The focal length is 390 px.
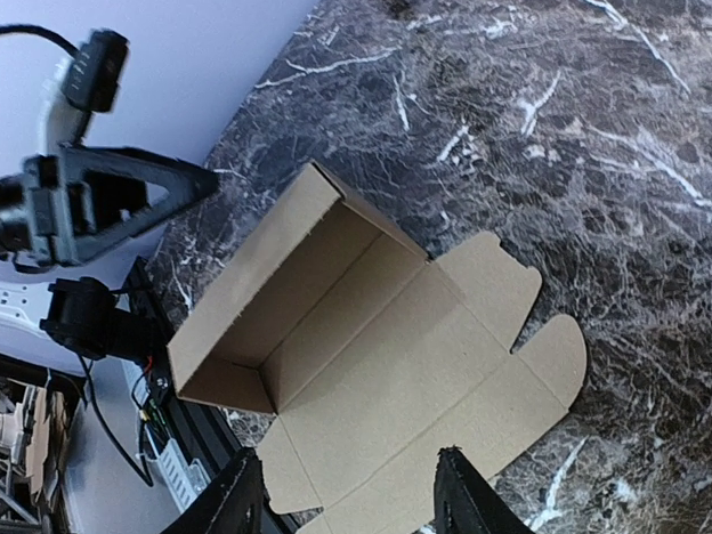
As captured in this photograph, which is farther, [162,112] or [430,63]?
[162,112]

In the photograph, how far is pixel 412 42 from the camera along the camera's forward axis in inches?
14.98

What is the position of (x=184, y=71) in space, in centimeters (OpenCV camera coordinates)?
(-27.7, -31.8, 53.8)

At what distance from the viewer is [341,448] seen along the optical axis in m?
0.260

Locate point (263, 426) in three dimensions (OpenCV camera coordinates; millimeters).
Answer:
(-80, 138, 313)

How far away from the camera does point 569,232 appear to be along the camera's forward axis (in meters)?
0.220

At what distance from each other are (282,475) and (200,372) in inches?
4.17

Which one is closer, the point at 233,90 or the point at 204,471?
the point at 204,471

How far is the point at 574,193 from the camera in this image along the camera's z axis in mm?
225

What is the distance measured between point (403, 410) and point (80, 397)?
0.692 metres

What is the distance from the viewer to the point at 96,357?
39.0cm

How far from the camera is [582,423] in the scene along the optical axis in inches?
6.98

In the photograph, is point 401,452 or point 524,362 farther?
point 401,452

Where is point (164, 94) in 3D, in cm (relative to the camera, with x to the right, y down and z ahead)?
(-30.5, -27.8, 53.4)

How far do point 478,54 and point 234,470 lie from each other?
0.371m

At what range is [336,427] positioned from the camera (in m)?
0.270

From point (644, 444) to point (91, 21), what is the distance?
75.9 cm

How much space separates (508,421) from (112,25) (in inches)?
26.94

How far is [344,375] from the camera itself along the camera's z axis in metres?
0.282

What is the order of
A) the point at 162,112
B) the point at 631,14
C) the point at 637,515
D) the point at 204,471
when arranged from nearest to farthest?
the point at 637,515
the point at 631,14
the point at 204,471
the point at 162,112

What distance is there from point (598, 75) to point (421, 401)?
27.5cm

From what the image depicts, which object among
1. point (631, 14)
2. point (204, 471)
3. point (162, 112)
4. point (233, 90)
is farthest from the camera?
point (233, 90)

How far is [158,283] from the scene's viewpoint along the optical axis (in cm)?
53.0
